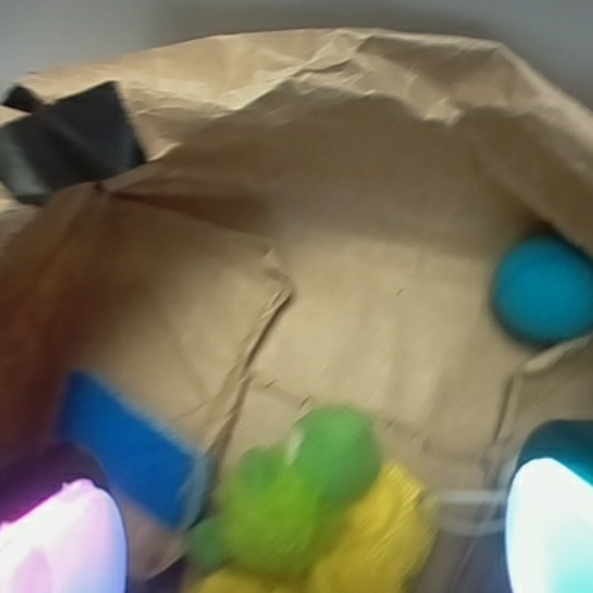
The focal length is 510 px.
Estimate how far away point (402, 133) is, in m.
0.183
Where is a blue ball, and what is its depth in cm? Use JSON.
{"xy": [550, 291], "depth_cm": 18.0}
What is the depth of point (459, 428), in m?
0.200
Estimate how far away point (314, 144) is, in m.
0.195
